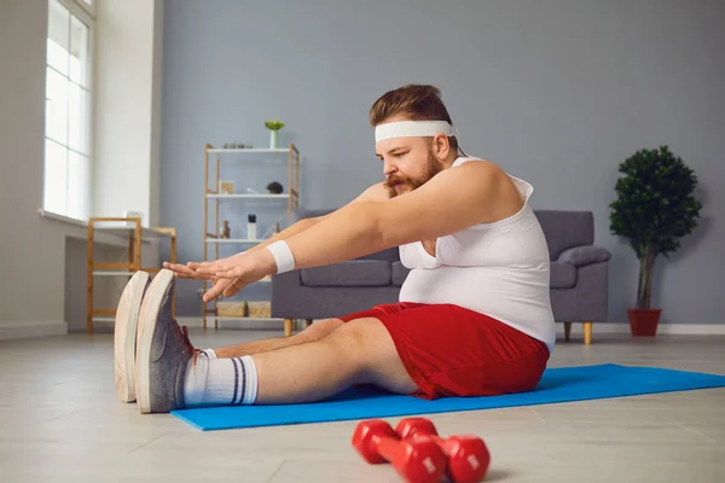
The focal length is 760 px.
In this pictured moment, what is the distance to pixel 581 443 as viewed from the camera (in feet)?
4.30

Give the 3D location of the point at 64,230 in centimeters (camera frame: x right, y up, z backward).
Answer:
(-211, 8, -538)

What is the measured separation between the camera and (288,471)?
42.9 inches

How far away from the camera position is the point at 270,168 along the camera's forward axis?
666 centimetres

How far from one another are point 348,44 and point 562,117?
6.48 ft

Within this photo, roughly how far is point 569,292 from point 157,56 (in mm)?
4082

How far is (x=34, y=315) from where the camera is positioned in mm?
4922

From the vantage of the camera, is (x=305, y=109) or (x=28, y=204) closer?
(x=28, y=204)

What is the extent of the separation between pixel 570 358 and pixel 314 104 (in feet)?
12.9

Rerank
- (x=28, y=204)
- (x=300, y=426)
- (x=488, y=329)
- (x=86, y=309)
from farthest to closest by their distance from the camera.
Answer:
(x=86, y=309) → (x=28, y=204) → (x=488, y=329) → (x=300, y=426)

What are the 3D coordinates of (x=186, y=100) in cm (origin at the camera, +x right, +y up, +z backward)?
(-156, 125, -675)

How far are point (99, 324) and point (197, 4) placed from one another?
2935 millimetres

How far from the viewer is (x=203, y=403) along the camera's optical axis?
63.2 inches

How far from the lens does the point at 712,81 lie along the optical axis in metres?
6.59

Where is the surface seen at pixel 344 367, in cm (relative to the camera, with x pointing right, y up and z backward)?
(-4, -27, -162)

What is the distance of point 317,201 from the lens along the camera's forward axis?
6656 mm

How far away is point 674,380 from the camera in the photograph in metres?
2.28

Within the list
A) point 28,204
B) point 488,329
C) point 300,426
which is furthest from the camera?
point 28,204

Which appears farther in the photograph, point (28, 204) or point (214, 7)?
point (214, 7)

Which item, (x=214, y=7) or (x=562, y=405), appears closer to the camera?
(x=562, y=405)

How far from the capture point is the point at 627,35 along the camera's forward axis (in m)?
6.64

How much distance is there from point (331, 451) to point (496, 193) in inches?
29.4

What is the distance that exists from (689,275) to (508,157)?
71.6 inches
